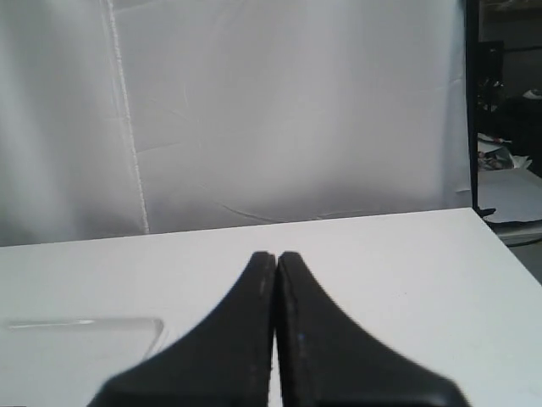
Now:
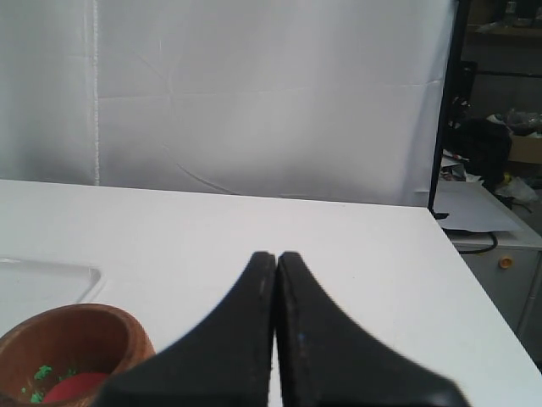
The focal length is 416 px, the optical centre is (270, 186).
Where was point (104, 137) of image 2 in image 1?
[146, 188]
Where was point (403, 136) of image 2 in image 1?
[433, 139]
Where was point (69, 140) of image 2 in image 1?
[116, 195]
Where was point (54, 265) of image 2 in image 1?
[119, 320]
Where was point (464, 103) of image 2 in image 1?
[496, 83]
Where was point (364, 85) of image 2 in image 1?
[385, 96]
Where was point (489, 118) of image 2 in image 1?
[525, 95]
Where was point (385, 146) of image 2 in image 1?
[417, 151]
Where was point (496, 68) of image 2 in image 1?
[524, 42]
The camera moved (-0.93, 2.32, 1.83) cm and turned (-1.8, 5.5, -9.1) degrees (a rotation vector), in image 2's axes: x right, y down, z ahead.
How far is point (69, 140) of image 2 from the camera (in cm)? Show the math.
Same point in image 1: (116, 195)
Lens distortion: small
Without the rotation = (116, 195) rotated by (1.8, -5.5, 9.1) degrees = (70, 153)
Disparity in y = 153 − 140 = 13 px
Pixels from centre = 153 − 186 = -33 px
Depth = (focal length × move down − pixels from centre × move ahead) / disparity = (416 × 2.32 − (-33) × 1.83) / 13 = (965.12 − (-60.39)) / 13 = 1025.51 / 13 = 78.9 cm
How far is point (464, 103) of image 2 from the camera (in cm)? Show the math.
Same point in image 1: (496, 83)
Lens distortion: small
Without the rotation = (496, 83) rotated by (1.8, -5.5, 9.1) degrees = (462, 107)
Disparity in y = 107 − 103 = 4 px, too small to triangulate
Depth ≈ 260.3 cm
